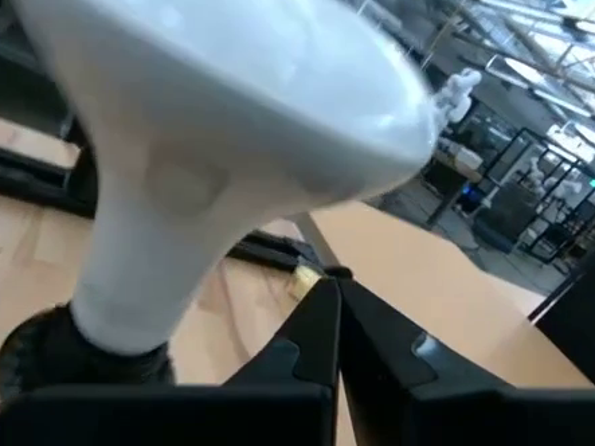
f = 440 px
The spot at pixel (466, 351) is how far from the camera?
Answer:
About 79.0 centimeters
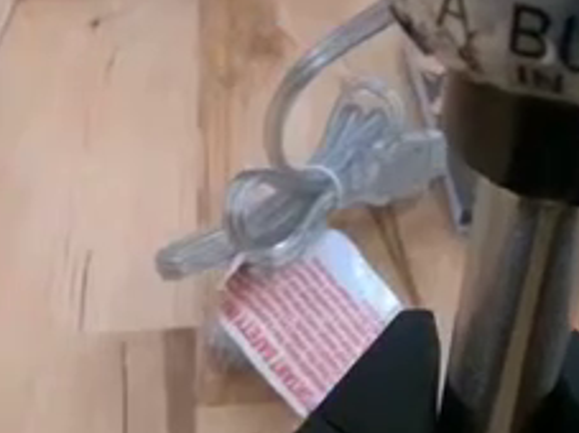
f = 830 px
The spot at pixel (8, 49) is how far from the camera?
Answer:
About 38.2 centimeters
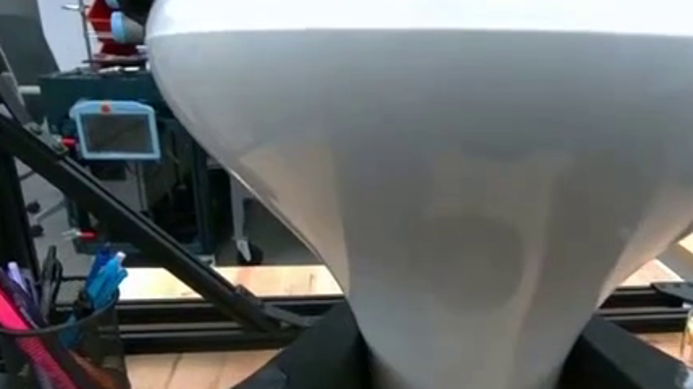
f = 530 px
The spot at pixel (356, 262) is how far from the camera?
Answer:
About 6.6 centimeters
